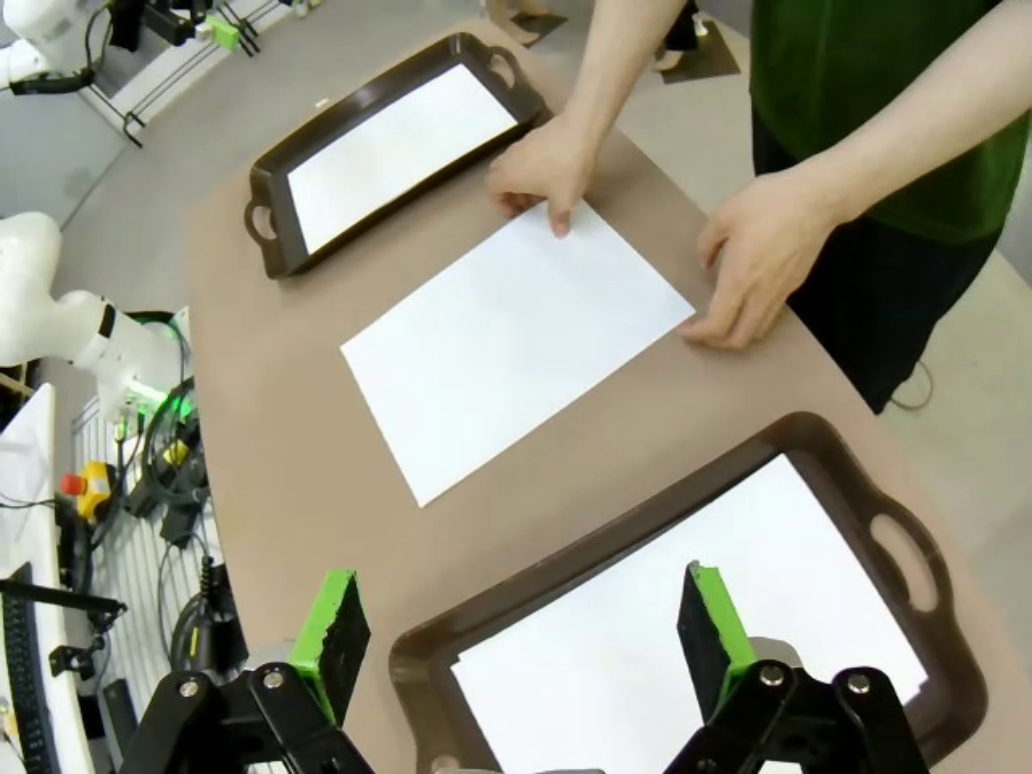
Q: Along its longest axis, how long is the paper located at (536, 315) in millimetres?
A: 294
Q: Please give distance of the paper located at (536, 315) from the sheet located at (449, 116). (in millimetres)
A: 347
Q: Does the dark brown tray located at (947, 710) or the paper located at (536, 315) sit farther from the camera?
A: paper
